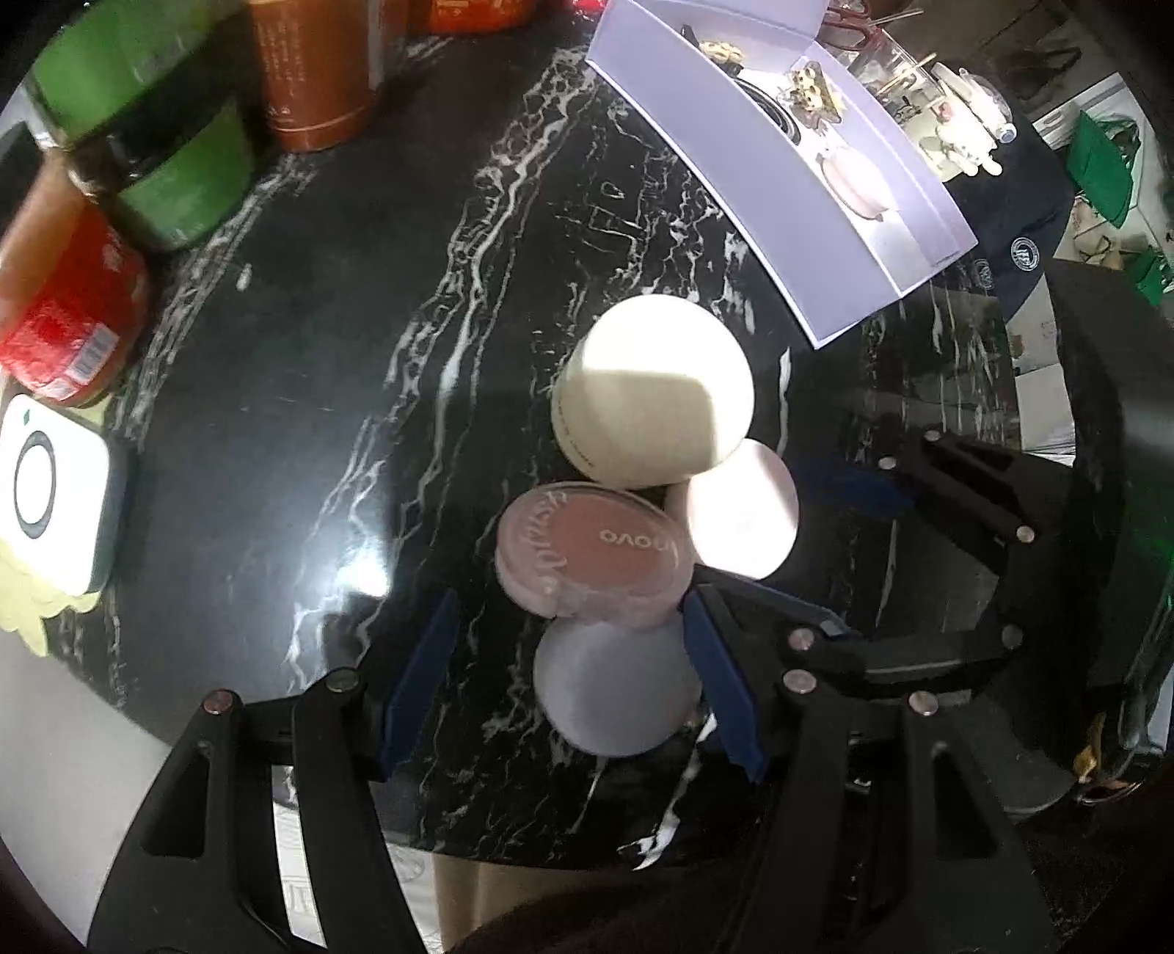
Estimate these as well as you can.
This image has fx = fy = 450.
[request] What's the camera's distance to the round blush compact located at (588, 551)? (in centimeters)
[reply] 12 cm.
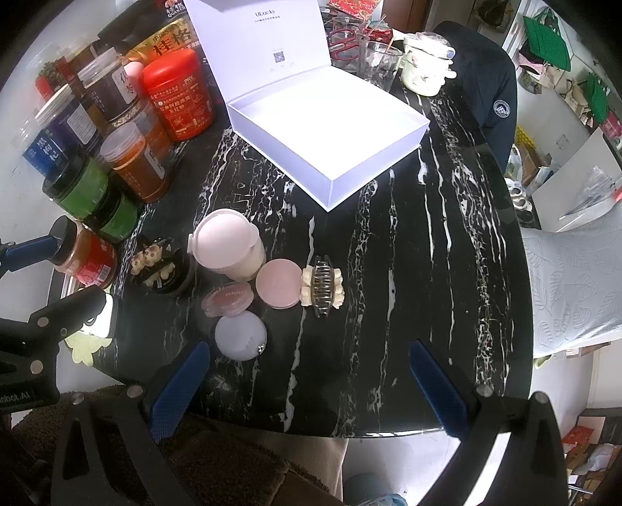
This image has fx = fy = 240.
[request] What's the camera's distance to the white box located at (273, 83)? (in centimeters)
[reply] 30 cm.
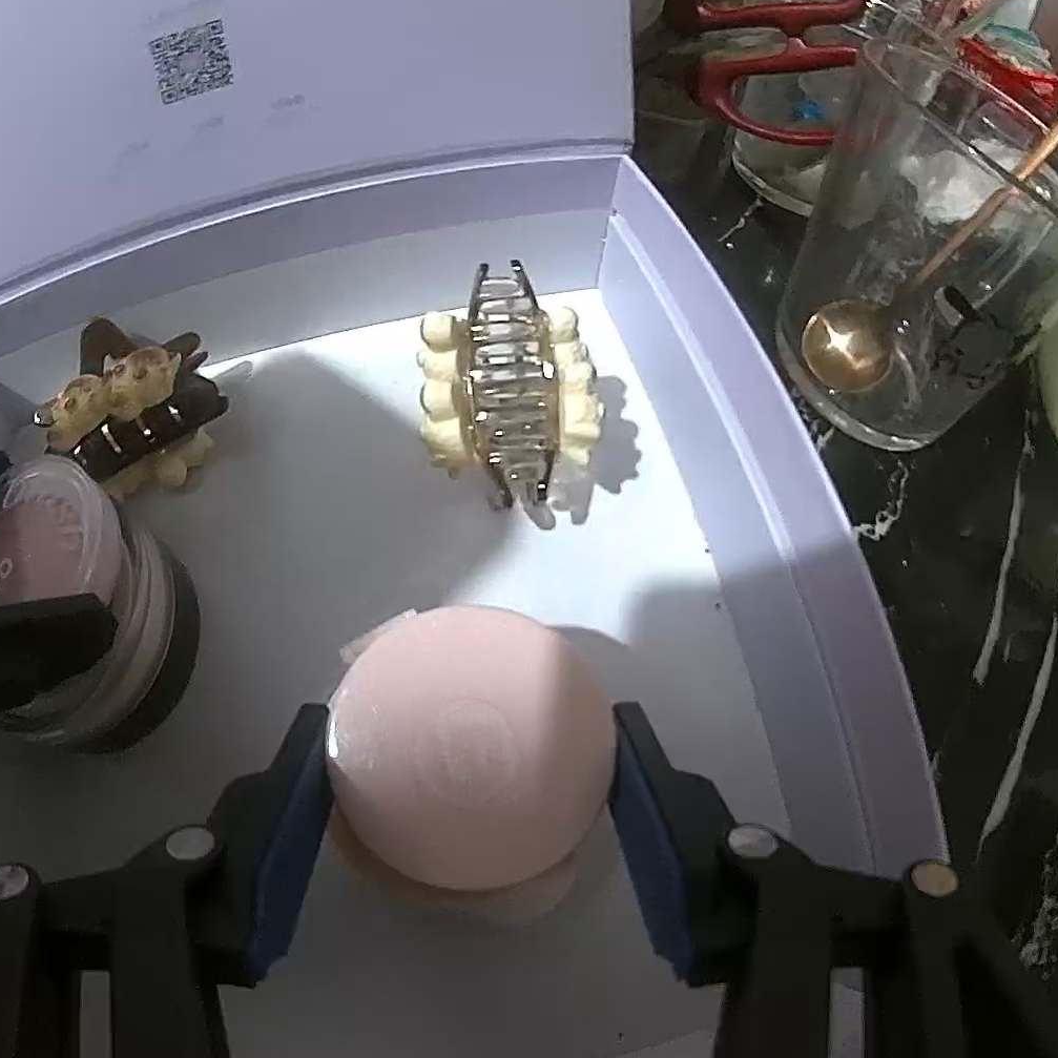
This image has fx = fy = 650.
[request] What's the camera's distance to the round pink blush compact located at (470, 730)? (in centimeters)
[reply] 10 cm.
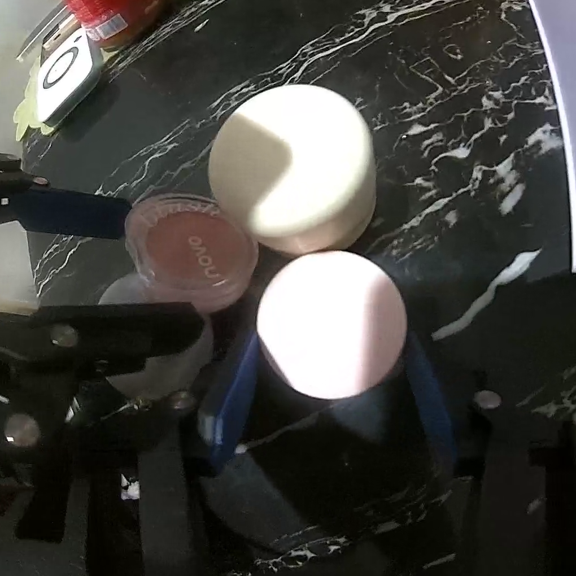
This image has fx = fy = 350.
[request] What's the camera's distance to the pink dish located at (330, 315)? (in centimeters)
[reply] 11 cm.
